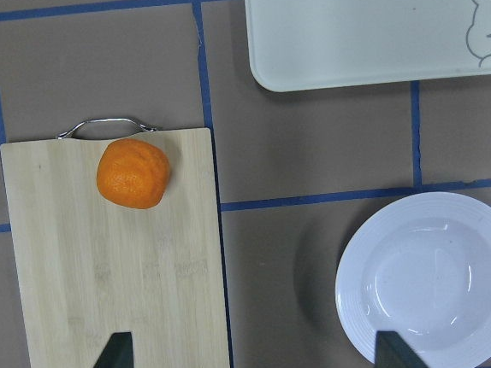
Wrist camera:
<question>Along the direction of approach, how far does the orange at pixel <133, 177> lie ahead of the tips?
1. 13.9 centimeters
2. 23.3 centimeters
3. 8.3 centimeters</question>
<answer>2. 23.3 centimeters</answer>
<question>How much lateral travel brings the tool tip in line with the white round plate at pixel <414, 273>?
1. 22.2 centimeters right
2. 22.2 centimeters left</question>
<answer>1. 22.2 centimeters right</answer>
<question>Would a move to the left bring the gripper in line with the orange at pixel <133, 177>?
1. Yes
2. No</question>
<answer>1. Yes</answer>
